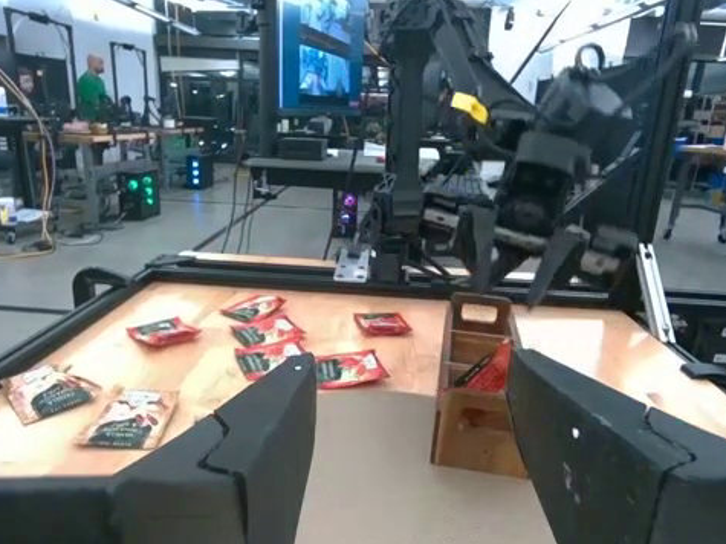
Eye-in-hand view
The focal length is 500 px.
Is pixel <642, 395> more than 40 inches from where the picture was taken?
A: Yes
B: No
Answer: B
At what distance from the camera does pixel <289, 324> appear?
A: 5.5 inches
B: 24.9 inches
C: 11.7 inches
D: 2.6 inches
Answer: B
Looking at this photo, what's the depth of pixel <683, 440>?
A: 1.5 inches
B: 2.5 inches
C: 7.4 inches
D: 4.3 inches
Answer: B
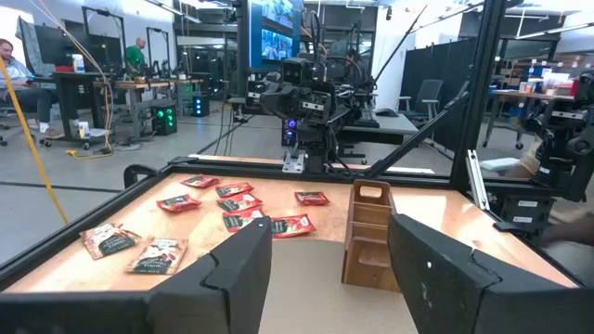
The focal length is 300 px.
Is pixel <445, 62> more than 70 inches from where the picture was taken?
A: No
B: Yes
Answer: B
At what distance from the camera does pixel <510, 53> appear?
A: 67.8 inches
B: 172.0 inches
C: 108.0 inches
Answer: B
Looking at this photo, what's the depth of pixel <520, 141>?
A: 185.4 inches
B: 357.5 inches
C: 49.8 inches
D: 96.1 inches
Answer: A
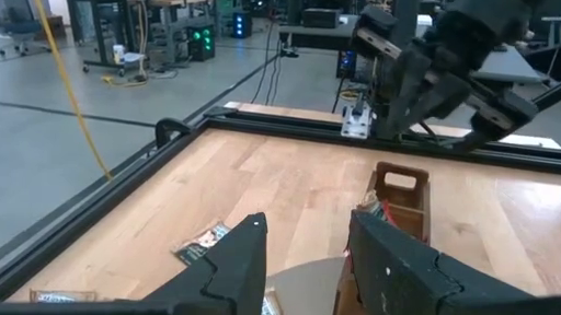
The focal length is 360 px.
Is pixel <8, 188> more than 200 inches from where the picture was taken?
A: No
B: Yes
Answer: A
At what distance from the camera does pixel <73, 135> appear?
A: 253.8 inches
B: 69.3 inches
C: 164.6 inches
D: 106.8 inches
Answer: D
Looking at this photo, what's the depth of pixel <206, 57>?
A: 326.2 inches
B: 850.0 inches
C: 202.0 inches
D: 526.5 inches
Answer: C
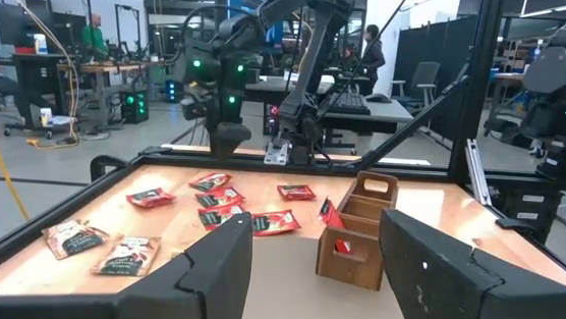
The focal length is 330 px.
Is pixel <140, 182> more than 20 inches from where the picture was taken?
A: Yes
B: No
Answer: A
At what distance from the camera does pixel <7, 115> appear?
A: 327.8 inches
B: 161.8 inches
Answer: B
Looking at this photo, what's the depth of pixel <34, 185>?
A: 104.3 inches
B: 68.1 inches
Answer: A
